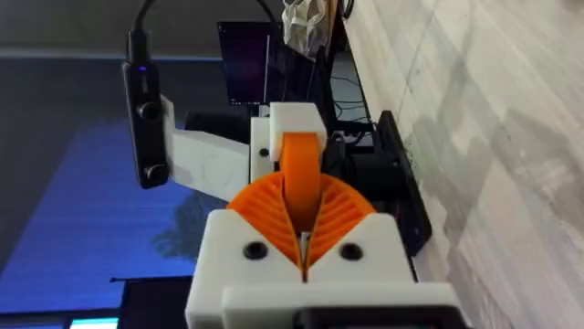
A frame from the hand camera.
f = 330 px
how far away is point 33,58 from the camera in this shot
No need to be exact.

2.9 meters

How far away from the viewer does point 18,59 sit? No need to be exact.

2.8 meters

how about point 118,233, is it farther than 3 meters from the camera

no

